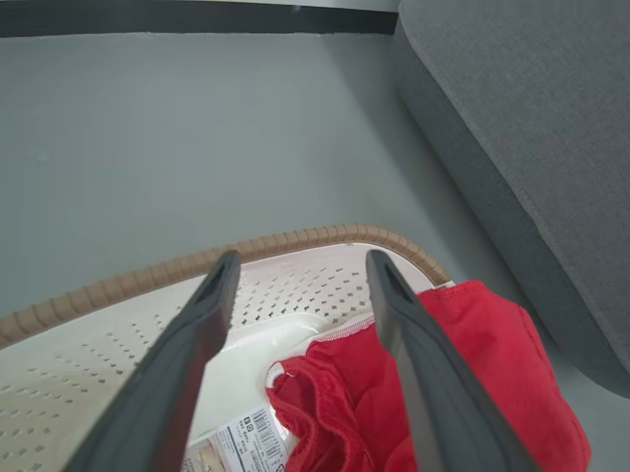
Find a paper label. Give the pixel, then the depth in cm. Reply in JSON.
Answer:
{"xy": [249, 442], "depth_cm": 24.4}

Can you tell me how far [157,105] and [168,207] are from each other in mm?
128

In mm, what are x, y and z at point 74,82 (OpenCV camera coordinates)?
(-252, -162, 323)

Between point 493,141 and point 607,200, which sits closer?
point 607,200

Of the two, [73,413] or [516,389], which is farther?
[73,413]

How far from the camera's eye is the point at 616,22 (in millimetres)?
250

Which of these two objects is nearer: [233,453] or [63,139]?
[233,453]

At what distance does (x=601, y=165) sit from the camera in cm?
27.8

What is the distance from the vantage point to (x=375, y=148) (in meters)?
0.451

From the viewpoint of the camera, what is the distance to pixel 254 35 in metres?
0.455

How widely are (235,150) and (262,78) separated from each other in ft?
0.426

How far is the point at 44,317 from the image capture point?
0.115m

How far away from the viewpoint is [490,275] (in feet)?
1.394

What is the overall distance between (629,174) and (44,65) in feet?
1.841

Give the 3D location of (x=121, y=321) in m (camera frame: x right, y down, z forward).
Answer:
(-0.096, 0.042, 0.151)

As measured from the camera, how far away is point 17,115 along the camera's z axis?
28.7 centimetres

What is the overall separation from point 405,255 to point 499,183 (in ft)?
0.702

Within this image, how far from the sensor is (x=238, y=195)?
34.4 cm
